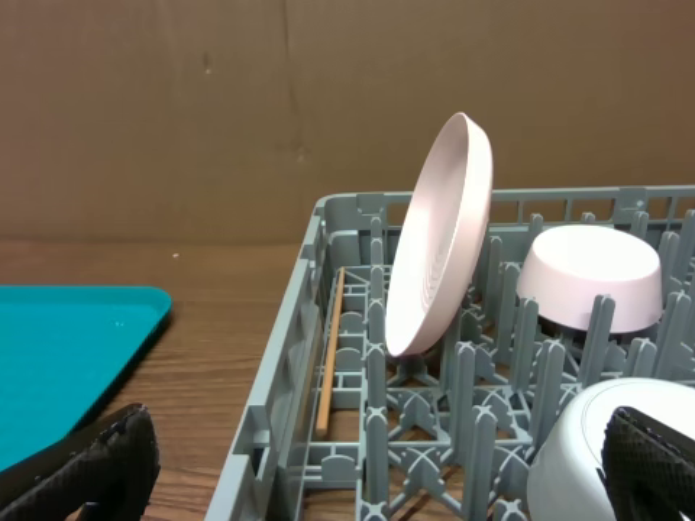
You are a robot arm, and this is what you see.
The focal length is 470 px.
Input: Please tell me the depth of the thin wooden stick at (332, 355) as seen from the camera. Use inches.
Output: approximately 14.8 inches
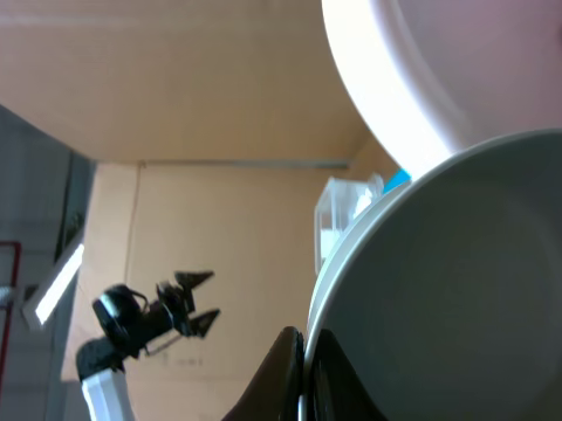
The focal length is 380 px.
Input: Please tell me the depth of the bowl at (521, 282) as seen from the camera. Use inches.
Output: approximately 4.7 inches
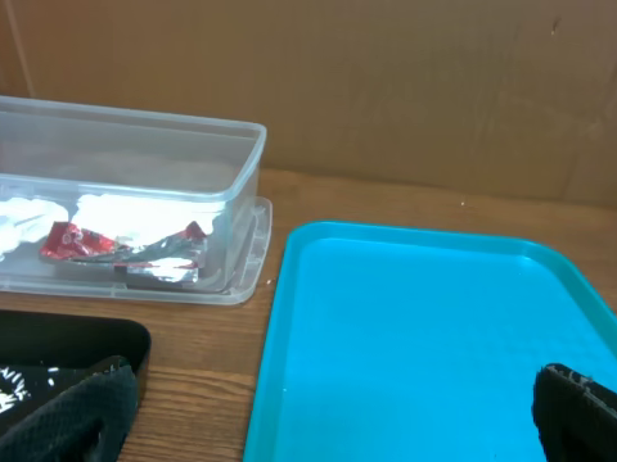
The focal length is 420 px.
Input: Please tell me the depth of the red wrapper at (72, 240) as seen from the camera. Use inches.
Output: approximately 13.3 inches
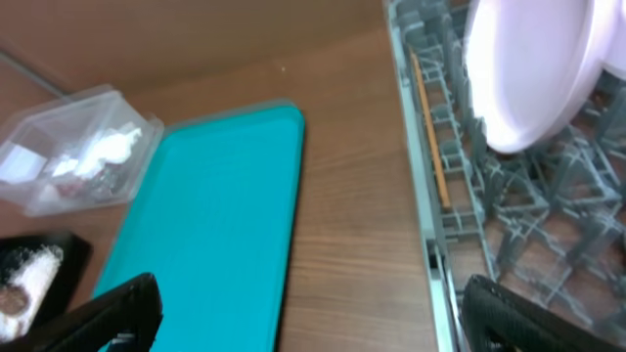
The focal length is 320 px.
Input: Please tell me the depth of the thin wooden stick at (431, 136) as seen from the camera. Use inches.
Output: approximately 14.1 inches
